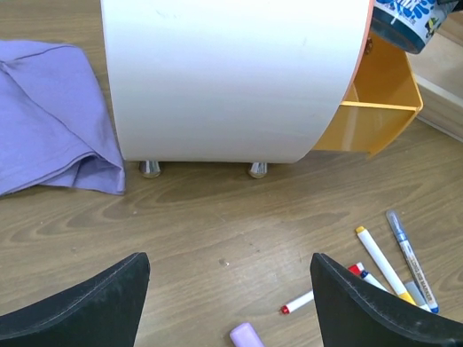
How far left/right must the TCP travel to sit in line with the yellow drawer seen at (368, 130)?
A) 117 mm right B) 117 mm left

A

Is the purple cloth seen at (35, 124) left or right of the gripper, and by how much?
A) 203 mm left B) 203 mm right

A

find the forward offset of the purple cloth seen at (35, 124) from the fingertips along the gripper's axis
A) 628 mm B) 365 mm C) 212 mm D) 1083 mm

C

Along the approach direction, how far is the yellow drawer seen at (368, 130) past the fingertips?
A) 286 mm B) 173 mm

B

